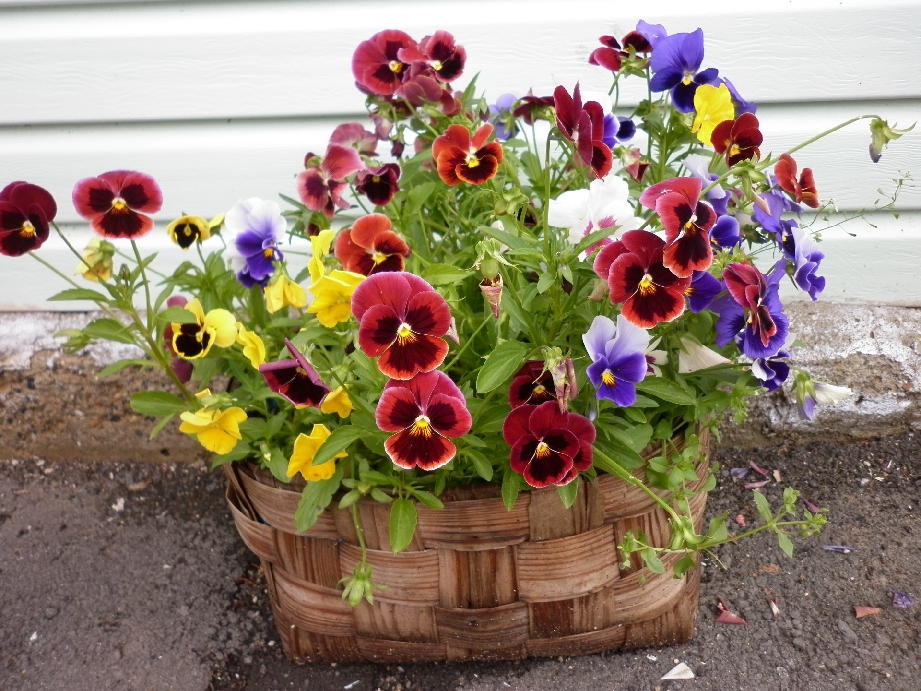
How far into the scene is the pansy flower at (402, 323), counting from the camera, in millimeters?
About 700 millimeters.

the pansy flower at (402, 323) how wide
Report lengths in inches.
Close to 2.1 inches.

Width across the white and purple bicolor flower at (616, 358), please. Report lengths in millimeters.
It's about 35 millimeters across.

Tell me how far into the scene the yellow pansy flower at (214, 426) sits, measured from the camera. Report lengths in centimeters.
Estimated at 83.4 centimeters.

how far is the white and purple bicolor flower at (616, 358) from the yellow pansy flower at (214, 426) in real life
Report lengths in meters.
Around 0.278 meters, point to point.

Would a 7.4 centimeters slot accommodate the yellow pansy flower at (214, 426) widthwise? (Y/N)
Y

